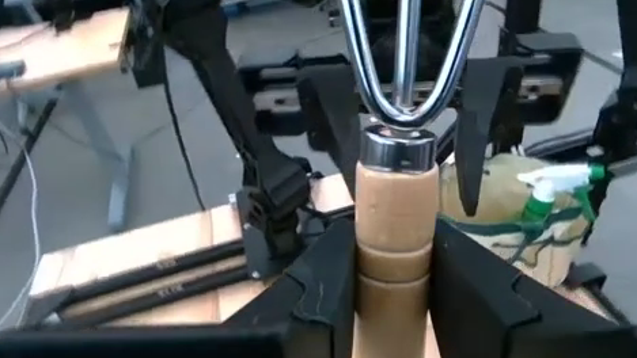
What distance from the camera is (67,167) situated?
8.597 ft

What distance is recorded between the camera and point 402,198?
86 mm

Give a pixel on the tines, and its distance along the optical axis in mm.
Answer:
(409,12), 86 mm

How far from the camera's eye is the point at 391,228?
0.287 ft

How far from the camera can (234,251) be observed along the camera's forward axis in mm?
707

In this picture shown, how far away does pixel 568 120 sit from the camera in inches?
92.02

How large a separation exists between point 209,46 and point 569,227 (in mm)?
476

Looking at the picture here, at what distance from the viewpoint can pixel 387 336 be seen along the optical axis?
94 millimetres

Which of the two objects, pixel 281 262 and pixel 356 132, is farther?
pixel 281 262

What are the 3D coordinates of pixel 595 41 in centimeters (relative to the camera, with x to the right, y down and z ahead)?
(205.0, -102.0, 305.9)

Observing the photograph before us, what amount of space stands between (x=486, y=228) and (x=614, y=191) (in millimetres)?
1725

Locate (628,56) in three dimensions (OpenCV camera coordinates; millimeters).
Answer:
(500, -199, 664)

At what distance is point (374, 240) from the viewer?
3.53 inches

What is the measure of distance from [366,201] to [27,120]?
3.617 metres

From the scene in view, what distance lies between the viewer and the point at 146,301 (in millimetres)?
655

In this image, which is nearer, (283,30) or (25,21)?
(25,21)

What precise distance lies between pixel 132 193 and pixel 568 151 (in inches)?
82.92
